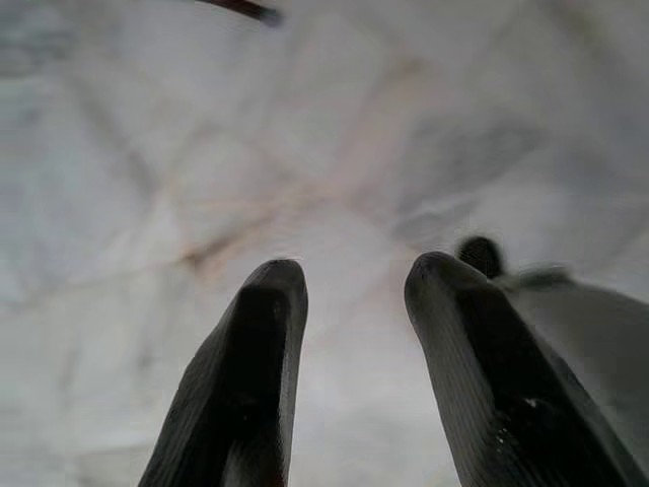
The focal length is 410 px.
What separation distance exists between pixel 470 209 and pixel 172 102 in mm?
577

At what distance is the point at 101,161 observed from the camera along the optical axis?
0.801 metres

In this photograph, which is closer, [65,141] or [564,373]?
[564,373]

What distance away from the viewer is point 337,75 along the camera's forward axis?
718mm

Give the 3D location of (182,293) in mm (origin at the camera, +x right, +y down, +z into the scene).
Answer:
(-272, 87, 750)

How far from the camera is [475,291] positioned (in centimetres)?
7.4

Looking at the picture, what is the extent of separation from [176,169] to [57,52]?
1.222 feet

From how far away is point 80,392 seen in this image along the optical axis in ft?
2.683

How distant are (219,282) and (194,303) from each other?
0.067 meters

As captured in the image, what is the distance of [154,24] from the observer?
2.580 ft

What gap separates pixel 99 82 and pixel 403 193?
642 mm

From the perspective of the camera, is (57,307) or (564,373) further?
(57,307)

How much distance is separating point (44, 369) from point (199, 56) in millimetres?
705

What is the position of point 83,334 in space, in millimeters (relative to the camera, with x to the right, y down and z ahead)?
(-493, 176, 812)

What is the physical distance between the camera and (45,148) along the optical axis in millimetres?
830

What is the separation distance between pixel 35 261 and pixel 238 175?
0.480 m

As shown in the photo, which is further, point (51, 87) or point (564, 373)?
point (51, 87)

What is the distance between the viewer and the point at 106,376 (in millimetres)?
802

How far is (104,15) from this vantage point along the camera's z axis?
2.635 ft

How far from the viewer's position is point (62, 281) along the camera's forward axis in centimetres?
82.1

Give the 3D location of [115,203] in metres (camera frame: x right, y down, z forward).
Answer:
(-0.419, -0.083, 0.792)
